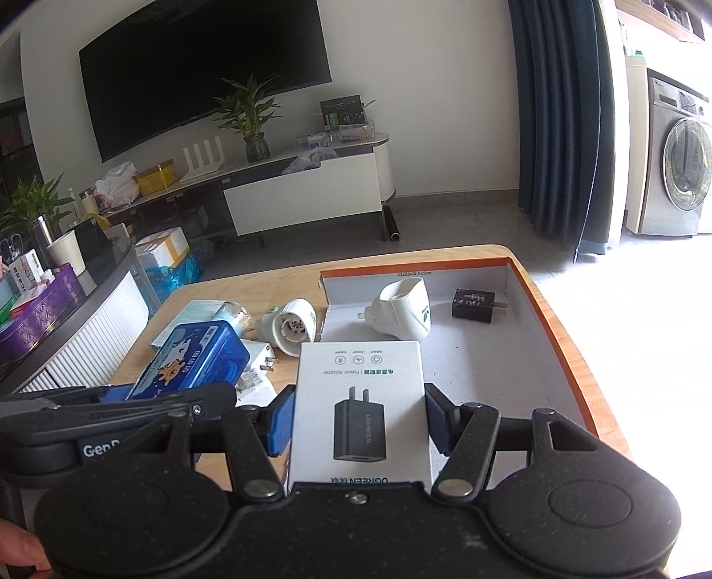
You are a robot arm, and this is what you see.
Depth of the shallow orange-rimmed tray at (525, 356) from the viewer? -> 283 millimetres.
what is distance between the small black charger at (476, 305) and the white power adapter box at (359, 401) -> 248 millimetres.
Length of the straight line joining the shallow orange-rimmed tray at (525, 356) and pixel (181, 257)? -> 1386 millimetres.
